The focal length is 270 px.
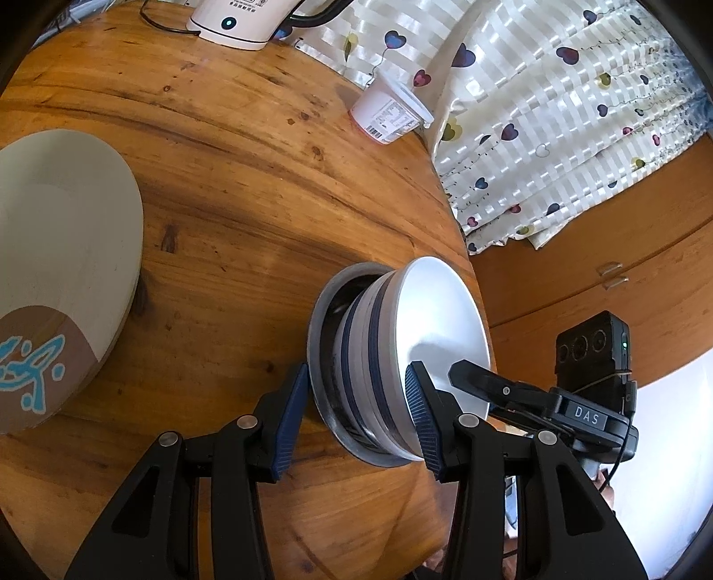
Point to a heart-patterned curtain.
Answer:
(556,111)

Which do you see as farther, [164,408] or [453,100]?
[453,100]

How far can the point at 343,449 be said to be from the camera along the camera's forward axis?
16.1cm

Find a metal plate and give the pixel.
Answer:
[318, 357]

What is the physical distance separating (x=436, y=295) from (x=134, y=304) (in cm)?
17.8

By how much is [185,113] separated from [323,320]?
21.0cm

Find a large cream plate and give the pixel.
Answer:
[58, 268]

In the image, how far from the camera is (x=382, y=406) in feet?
0.362

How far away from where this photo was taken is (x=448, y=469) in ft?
0.199

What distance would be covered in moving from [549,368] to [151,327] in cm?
107.1

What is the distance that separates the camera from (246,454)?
0.211 feet

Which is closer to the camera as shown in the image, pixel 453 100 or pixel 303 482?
pixel 303 482

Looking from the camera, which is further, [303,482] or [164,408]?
[303,482]

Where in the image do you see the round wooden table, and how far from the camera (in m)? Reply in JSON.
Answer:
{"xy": [244, 178], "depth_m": 0.183}

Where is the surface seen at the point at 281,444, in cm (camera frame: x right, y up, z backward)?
(-2.2, -4.4, -7.2)

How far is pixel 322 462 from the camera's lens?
0.148 metres

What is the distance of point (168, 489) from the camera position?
0.144 feet

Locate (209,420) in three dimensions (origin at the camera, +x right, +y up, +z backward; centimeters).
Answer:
(-7.4, -6.1, -11.5)

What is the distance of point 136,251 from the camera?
0.087m

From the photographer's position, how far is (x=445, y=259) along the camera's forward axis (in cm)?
37.5
